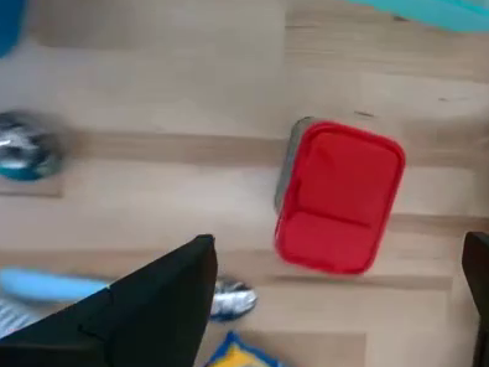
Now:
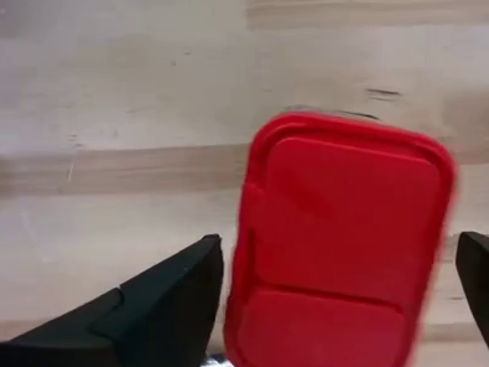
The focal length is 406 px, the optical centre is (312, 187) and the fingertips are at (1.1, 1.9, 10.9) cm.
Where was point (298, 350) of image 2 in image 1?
[314, 247]
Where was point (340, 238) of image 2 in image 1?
[344, 187]
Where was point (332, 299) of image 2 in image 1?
[336, 220]
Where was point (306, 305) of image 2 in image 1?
[322, 223]
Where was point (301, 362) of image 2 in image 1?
[315, 255]
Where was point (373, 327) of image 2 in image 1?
[355, 239]
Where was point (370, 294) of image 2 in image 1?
[356, 219]
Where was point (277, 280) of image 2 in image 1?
[310, 206]
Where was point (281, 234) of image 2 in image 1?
[315, 182]
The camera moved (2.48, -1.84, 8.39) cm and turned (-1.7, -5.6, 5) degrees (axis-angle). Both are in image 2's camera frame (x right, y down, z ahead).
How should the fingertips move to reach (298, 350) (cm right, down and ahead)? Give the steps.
In image 1: (314, 247)
Lens distortion: small
Without the rotation = (314, 247) rotated by (1.7, 5.6, -5) degrees = (358, 233)
Disparity in y = 233 - 350 = -117 px
Pixels from centre = 233 - 187 = 46 px
Depth = (focal length * move down - pixels from centre * move ahead) / disparity = (406 * (-1.84) - 46 * 8.39) / (-117) = (-747.04 - 385.94) / (-117) = -1132.98 / (-117) = 9.7 cm
Right of the camera = (x - centre x) * depth / focal length = (298 - 312) * 9.7 / 406 = -0.3 cm
Down from the camera = (y - centre y) * depth / focal length = (350 - 187) * 9.7 / 406 = 3.9 cm
From the fingertips = (right, down, depth) - fingertips = (-0.3, 3.9, 9.7) - (1.1, 1.9, 10.9) = (-1.4, 2.0, -1.2) cm
Would the fingertips close on that exact spot? maybe
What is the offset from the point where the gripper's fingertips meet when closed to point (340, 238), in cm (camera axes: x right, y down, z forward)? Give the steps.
In image 1: (344, 187)
Lens distortion: small
Without the rotation = (344, 187) rotated by (1.7, 5.6, -5) degrees = (384, 170)
Disparity in y = 170 - 238 = -68 px
Pixels from centre = 170 - 187 = -17 px
Depth = (focal length * move down - pixels from centre * move ahead) / disparity = (406 * (-1.84) - (-17) * 8.39) / (-68) = (-747.04 - (-142.63)) / (-68) = -604.41 / (-68) = 8.9 cm
Right of the camera = (x - centre x) * depth / focal length = (340 - 312) * 8.9 / 406 = 0.6 cm
Down from the camera = (y - centre y) * depth / focal length = (238 - 187) * 8.9 / 406 = 1.1 cm
From the fingertips = (right, down, depth) - fingertips = (0.6, 1.1, 8.9) - (1.1, 1.9, 10.9) = (-0.5, -0.8, -2.0) cm
Would the fingertips close on that exact spot? maybe
